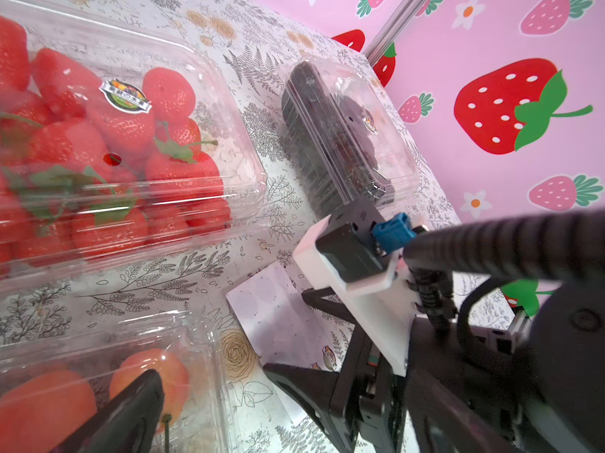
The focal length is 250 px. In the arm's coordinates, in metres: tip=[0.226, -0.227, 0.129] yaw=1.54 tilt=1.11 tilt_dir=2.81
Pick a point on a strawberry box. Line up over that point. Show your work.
Strawberry box: pixel (98, 167)
Spot straight below the gripper: (203, 389)
Offset right in the image ~ -0.095 m
Offset up in the image ~ 0.099 m
Image right, in the arm's axes = (cos(yaw), sin(yaw)) = (cos(1.54), sin(1.54)) = (0.031, 1.000)
Image up, in the arm's axes = (-sin(yaw), cos(yaw)) = (-1.000, 0.031)
Move = offset right * image right + offset up * image up = -0.095 * (0.031, 1.000) + 0.099 * (-1.000, 0.031) = (-0.102, -0.092) m
Goal = tip + move = (0.226, -0.227) + (-0.102, -0.092) = (0.124, -0.319) m
Length of the move = sqrt((-0.102)**2 + (-0.092)**2) = 0.137 m
Lined up before moving (within 0.02 m)? 0.137 >= 0.02, so no
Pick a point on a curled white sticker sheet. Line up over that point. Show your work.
Curled white sticker sheet: pixel (285, 332)
Spot straight below the gripper: (203, 389)
Offset right in the image ~ 0.066 m
Offset up in the image ~ 0.043 m
Image right, in the arm's axes = (cos(yaw), sin(yaw)) = (cos(1.54), sin(1.54)) = (0.031, 1.000)
Image up, in the arm's axes = (-sin(yaw), cos(yaw)) = (-1.000, 0.031)
Move = offset right * image right + offset up * image up = 0.066 * (0.031, 1.000) + 0.043 * (-1.000, 0.031) = (-0.041, 0.067) m
Goal = tip + move = (0.226, -0.227) + (-0.041, 0.067) = (0.185, -0.160) m
Length of the move = sqrt((-0.041)**2 + 0.067**2) = 0.079 m
Lined up before moving (within 0.02 m)? 0.079 >= 0.02, so no
